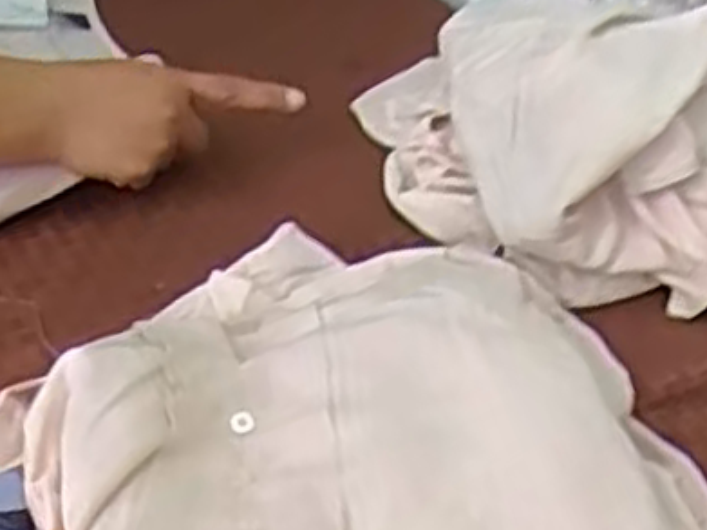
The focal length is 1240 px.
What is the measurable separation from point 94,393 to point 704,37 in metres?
0.42

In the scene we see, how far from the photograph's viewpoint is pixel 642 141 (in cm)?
69.1

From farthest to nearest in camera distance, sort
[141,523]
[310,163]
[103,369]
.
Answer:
[310,163] > [103,369] > [141,523]

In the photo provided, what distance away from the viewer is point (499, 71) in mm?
753

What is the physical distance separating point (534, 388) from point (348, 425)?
8.4 centimetres

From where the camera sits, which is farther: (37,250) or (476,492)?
(37,250)

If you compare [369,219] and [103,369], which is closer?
[103,369]

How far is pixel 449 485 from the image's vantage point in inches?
20.16

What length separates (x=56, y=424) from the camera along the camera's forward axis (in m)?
0.54

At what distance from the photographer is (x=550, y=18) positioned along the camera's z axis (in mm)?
747

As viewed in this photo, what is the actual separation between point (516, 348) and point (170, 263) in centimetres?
25.2

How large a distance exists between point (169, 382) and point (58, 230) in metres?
0.19

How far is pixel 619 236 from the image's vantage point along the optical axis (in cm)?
71.2

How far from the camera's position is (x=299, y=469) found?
535 mm

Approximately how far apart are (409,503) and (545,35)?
0.34 meters

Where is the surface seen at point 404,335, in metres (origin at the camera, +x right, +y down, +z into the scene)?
(0.024, 0.033, 0.586)

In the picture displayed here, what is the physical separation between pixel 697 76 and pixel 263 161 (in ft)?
0.86

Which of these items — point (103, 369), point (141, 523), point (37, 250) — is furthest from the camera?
point (37, 250)

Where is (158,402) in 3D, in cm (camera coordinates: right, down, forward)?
(-8.5, 6.0, 53.7)

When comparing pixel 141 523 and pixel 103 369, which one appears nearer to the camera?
pixel 141 523

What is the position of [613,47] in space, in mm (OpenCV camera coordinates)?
(151, -126, 738)

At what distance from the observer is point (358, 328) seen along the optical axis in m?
0.60

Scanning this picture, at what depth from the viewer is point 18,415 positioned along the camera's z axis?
582 mm
